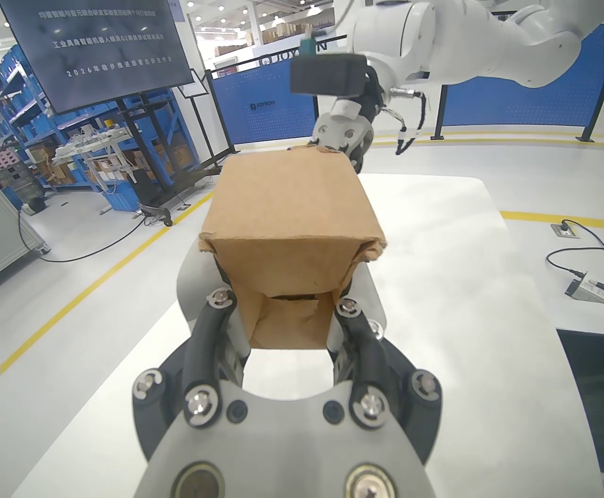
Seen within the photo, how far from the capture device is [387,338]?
1.036ft

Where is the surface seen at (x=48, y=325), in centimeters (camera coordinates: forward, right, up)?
(133.0, -153.4, -46.4)

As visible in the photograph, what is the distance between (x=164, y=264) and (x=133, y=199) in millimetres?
1387

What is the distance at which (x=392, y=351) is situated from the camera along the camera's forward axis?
0.266ft

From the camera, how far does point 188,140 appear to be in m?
2.907

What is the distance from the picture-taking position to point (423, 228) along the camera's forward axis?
0.488 meters

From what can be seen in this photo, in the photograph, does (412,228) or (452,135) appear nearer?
(412,228)

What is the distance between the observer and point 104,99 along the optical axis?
1609 mm

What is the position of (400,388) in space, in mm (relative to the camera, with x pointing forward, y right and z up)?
(71, 36, -44)

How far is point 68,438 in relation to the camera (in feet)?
0.851

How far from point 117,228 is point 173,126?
4.583ft

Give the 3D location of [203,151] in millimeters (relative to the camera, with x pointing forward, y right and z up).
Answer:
(3195, -1219, 1464)

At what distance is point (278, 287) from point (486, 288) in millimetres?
411

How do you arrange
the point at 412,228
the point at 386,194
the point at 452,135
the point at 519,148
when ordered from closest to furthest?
the point at 412,228 < the point at 386,194 < the point at 519,148 < the point at 452,135

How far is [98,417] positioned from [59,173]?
541.8cm

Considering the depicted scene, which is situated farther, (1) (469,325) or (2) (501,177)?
(2) (501,177)

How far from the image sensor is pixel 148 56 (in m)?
1.838

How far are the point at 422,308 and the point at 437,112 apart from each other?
304.5 cm

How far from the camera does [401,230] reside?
49.4 cm

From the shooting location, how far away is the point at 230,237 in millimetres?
77

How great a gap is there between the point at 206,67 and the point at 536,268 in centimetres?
420.1

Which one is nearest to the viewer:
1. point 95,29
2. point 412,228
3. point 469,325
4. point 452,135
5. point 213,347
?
point 213,347
